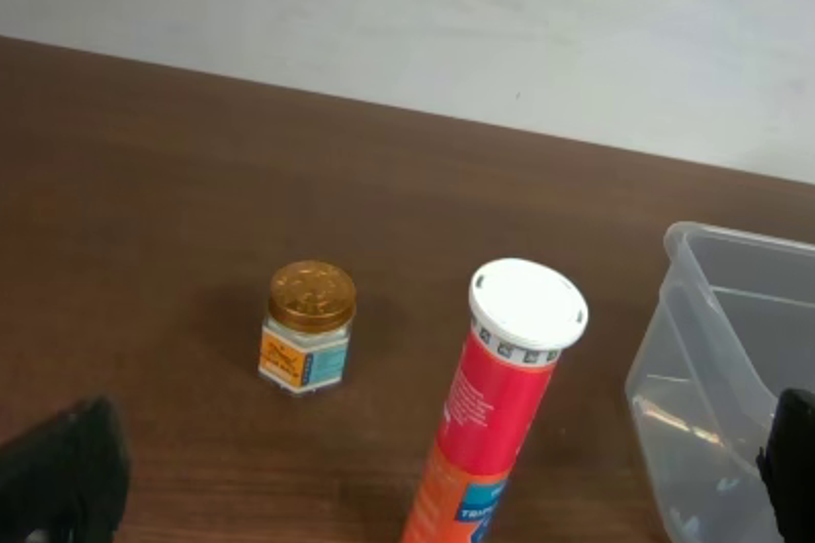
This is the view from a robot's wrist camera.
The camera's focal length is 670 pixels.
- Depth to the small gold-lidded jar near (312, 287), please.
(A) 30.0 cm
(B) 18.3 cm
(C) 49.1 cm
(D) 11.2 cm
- (A) 30.0 cm
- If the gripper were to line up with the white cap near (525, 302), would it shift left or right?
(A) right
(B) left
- (A) right
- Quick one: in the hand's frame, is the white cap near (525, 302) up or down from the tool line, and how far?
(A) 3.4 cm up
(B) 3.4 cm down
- (B) 3.4 cm down
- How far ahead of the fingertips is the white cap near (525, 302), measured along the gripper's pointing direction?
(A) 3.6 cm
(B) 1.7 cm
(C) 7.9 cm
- (C) 7.9 cm
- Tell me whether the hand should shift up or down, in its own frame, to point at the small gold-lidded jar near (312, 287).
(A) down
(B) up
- (A) down
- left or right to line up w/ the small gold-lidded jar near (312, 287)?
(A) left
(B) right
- (A) left
